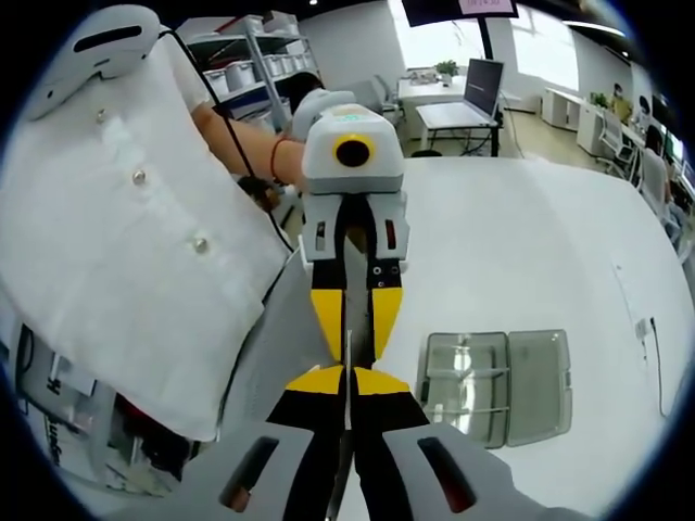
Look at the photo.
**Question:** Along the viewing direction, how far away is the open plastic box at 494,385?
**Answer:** 24.5 cm

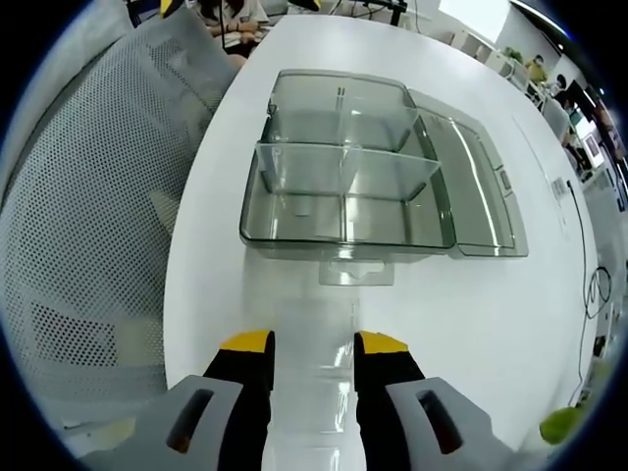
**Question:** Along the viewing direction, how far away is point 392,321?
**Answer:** 12.9 cm

